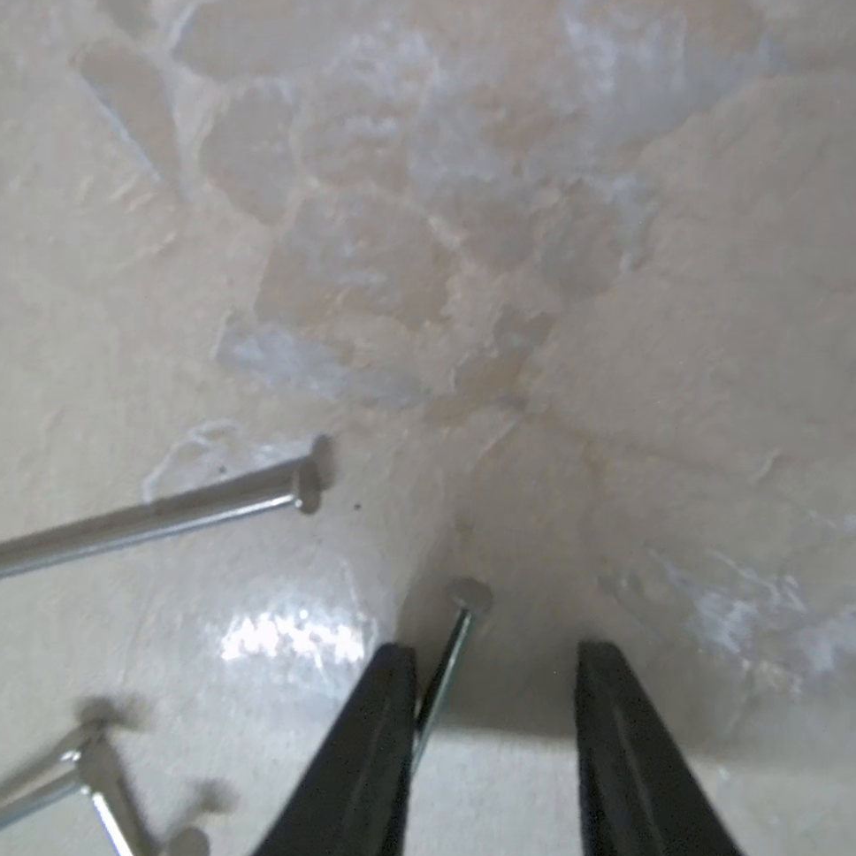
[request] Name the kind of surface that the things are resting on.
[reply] A worn, patchy beige-grey surface
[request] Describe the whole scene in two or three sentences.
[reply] Several metal nails lie on a worn, beige-grey surface with patchy, chipped-looking areas. Two dark gripper fingers reach in from the bottom edge, with one nail right beside the left finger. Light reflects brightly off the surface near the lower left.
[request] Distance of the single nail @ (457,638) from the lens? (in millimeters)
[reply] about 99 millimetres
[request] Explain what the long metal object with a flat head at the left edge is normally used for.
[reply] It is normally hammered into material such as wood to fasten pieces together.
